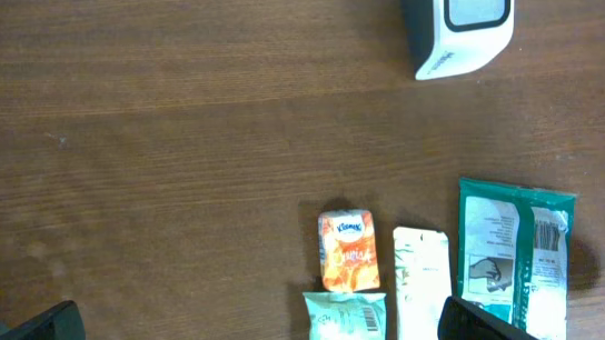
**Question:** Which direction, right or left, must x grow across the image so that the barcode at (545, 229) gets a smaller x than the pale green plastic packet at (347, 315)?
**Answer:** Left

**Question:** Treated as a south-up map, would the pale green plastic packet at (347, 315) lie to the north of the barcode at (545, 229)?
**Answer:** Yes

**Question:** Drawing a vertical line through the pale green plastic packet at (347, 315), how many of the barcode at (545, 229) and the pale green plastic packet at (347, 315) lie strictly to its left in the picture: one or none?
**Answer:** None

